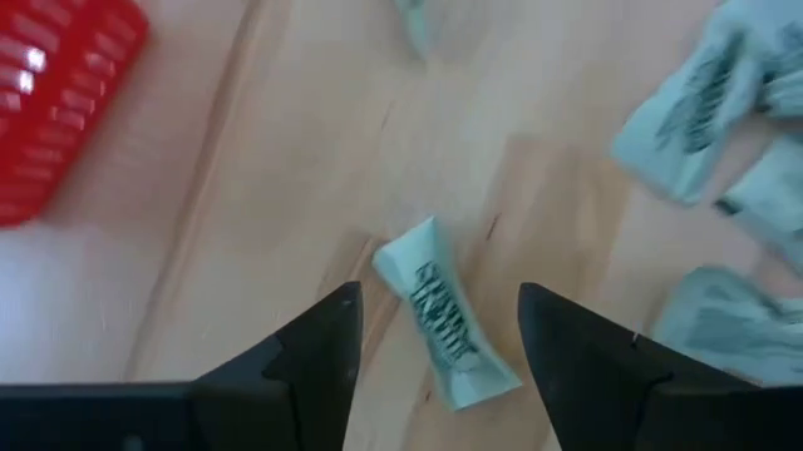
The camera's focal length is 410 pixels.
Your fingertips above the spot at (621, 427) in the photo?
Yes.
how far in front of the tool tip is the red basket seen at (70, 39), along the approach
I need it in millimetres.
About 35 mm.
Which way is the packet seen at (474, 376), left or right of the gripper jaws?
Right.
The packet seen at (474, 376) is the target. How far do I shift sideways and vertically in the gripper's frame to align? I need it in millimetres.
Right by 12 mm, down by 34 mm.
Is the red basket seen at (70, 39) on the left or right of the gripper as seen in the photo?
Left.
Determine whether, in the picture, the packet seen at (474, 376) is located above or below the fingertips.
Below.
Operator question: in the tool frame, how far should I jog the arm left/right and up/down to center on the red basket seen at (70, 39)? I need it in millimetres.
Left by 110 mm, up by 68 mm.
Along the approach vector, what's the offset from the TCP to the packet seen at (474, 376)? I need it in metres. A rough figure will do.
About 0.01 m.
